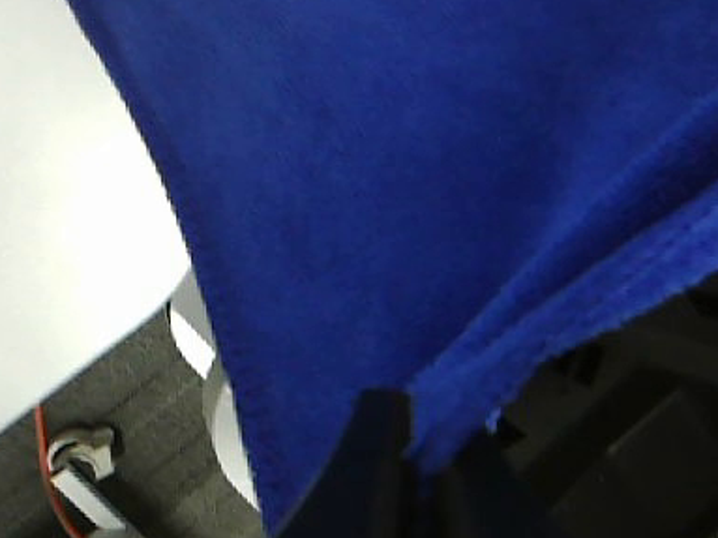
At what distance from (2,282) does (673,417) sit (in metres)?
0.274

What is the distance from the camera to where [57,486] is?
43.38 inches

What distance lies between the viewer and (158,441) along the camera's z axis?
1.170 meters

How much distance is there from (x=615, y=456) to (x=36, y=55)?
27.8cm

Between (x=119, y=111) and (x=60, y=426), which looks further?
(x=60, y=426)

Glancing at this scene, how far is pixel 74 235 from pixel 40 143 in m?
0.028

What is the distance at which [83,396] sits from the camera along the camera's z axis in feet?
3.704

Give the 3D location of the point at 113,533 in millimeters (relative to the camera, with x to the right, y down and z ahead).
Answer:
(-283, 305, 1117)

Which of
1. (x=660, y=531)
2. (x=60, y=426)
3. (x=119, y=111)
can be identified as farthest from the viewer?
(x=60, y=426)

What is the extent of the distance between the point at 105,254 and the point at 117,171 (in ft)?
0.081

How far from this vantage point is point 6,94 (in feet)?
0.833

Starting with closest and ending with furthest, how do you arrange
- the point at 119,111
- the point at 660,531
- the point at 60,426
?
the point at 119,111 → the point at 660,531 → the point at 60,426

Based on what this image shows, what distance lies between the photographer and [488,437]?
10.2cm

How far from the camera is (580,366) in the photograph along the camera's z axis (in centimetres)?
44.5

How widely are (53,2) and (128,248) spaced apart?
0.235 ft

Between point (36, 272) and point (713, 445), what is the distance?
0.290 metres

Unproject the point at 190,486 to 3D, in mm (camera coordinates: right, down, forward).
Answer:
(-211, 272, 1198)

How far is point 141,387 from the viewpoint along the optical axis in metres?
1.147

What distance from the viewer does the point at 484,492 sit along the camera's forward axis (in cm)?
9.1

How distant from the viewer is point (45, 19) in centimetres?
25.1

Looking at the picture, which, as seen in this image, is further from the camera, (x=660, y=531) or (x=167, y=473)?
(x=167, y=473)

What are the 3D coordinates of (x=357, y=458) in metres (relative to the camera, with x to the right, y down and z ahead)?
(0.000, 0.020, 0.098)
